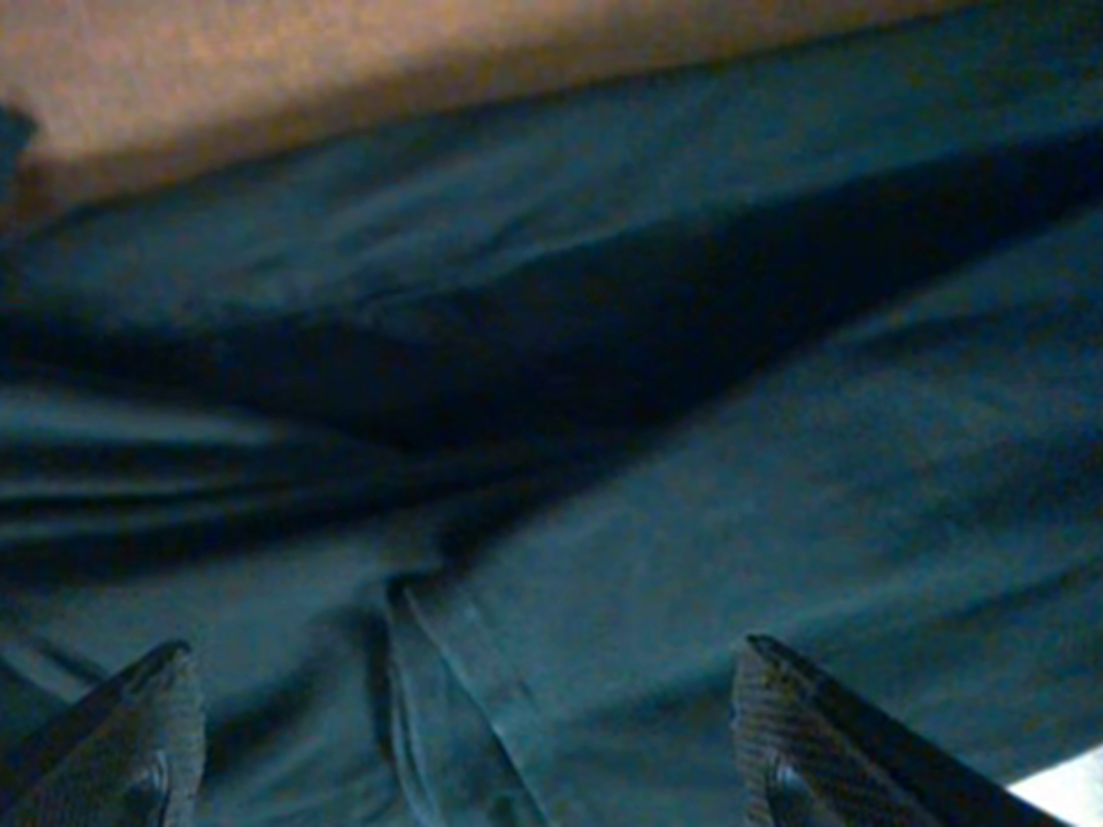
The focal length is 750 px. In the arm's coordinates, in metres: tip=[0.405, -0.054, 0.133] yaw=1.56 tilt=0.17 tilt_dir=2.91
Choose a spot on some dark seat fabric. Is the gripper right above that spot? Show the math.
Dark seat fabric: pixel (534, 391)
Spot straight below the gripper: (454, 401)
Error right in the image ≈ 0.023 m
Error up in the image ≈ 0.003 m
Image right, in the arm's axes = (cos(yaw), sin(yaw)) = (cos(1.56), sin(1.56)) = (0.011, 1.000)
Image up, in the arm's axes = (-sin(yaw), cos(yaw)) = (-1.000, 0.011)
Move = error right · image right + error up · image up = 0.023 · (0.011, 1.000) + 0.003 · (-1.000, 0.011) = (-0.003, 0.023) m
Target = tip + move = (0.405, -0.054) + (-0.003, 0.023) = (0.402, -0.031) m
Distance to move = √((-0.003)² + 0.023²) = 0.023 m
Lined up (within 0.02 m)? 0.023 ≥ 0.02, so no
